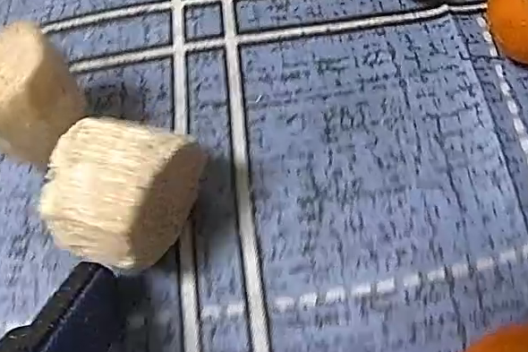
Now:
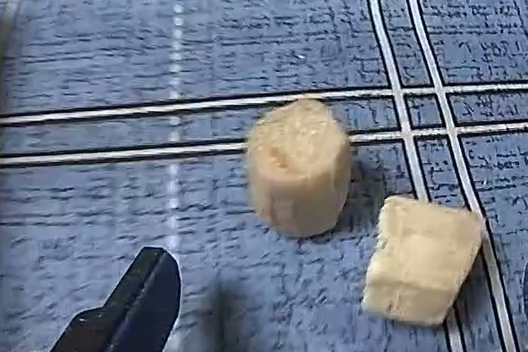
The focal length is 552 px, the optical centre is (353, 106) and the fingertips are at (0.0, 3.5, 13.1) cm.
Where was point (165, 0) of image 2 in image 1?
out of view
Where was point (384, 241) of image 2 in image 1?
[55, 171]
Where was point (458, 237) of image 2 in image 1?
[132, 165]
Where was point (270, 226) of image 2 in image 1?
[10, 156]
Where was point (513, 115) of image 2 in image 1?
[314, 16]
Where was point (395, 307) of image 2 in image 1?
[80, 245]
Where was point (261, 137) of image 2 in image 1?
out of view
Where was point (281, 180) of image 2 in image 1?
out of view
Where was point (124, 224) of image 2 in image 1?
out of view
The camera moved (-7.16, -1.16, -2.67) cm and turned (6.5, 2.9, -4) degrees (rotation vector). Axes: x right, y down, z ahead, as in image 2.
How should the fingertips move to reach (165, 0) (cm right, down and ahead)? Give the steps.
Match in image 1: out of view, so can't triangulate
Depth ≈ 19.2 cm
Right of the camera ≈ -6.9 cm
Down from the camera ≈ -3.9 cm
From the fingertips = (right, down, depth) - fingertips = (-6.9, -3.9, 19.2) - (0.0, 3.5, 13.1) = (-6.9, -7.4, 6.1) cm
Would closing now pinch that exact spot? no
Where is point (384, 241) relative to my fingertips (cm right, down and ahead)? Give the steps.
Match in image 1: (55, 171)
Lens distortion: too large to triangulate
Depth ≈ 12.0 cm
Right of the camera = (x - centre x) · depth / focal length = (384 - 353) · 12.0 / 552 = 0.7 cm
Down from the camera = (y - centre y) · depth / focal length = (241 - 106) · 12.0 / 552 = 2.9 cm
From the fingertips = (right, down, depth) - fingertips = (0.7, 2.9, 12.0) - (0.0, 3.5, 13.1) = (0.7, -0.6, -1.1) cm
Would closing now pinch that exact spot? yes
